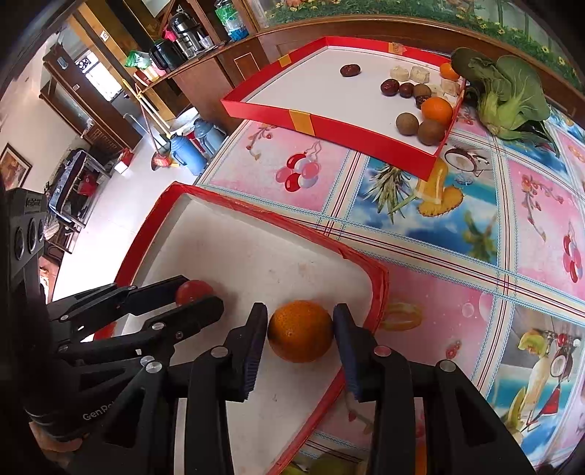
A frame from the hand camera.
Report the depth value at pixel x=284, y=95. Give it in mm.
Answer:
Roughly 247 millimeters.
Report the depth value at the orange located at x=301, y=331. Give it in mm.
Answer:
Roughly 109 millimeters.
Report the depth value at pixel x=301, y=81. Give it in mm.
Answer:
Roughly 253 millimeters.
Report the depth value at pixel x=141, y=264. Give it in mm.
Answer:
Roughly 182 millimeters.
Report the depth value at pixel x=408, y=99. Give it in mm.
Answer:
Roughly 193 millimeters.
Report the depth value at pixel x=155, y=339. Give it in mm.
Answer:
Roughly 85 millimeters.
